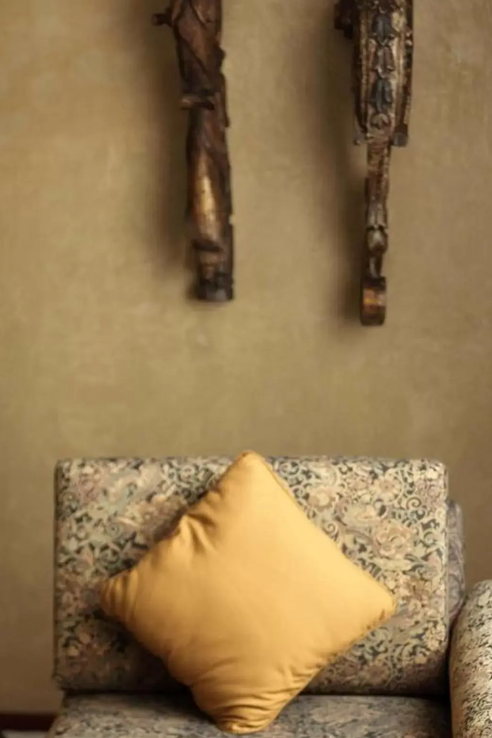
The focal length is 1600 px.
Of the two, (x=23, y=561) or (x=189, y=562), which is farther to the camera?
(x=23, y=561)

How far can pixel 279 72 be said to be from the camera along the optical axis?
3.81 m

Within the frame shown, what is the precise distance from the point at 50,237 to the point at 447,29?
1.05m

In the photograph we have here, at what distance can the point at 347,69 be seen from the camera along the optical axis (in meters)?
3.78

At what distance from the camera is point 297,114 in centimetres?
381

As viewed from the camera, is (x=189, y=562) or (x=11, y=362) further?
(x=11, y=362)

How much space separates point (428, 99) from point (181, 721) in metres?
1.62

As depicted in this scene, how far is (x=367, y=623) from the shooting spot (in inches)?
117

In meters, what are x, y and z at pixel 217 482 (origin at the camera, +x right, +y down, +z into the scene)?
(-0.06, 0.22, 3.10)

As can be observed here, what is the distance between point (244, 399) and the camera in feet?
12.8

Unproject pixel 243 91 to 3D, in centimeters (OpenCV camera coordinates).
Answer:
(-1, -65, 381)

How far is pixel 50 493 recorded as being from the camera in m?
3.97

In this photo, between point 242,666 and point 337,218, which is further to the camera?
point 337,218

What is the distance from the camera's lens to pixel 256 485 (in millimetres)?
3029

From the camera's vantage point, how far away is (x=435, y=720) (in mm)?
2994

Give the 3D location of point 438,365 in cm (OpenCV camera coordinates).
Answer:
(46, -1, 386)

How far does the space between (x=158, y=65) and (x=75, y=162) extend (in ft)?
0.99

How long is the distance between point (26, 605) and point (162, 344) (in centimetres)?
75

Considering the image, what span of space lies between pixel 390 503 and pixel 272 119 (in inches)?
43.6

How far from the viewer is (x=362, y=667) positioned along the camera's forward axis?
3073mm

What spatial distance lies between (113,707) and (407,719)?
1.83ft
